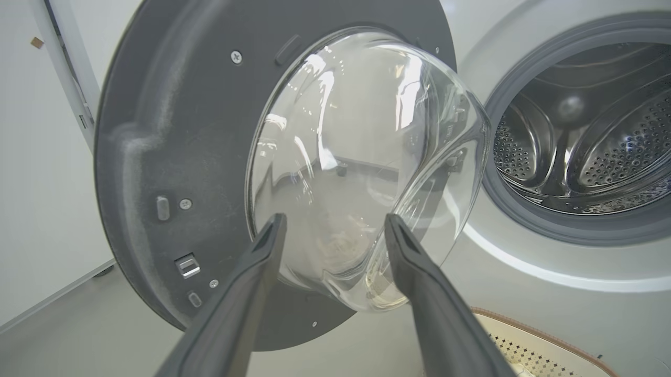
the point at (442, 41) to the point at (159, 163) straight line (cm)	31.9
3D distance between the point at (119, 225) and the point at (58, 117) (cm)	63.7
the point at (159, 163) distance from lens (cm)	15.5
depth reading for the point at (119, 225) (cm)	15.1
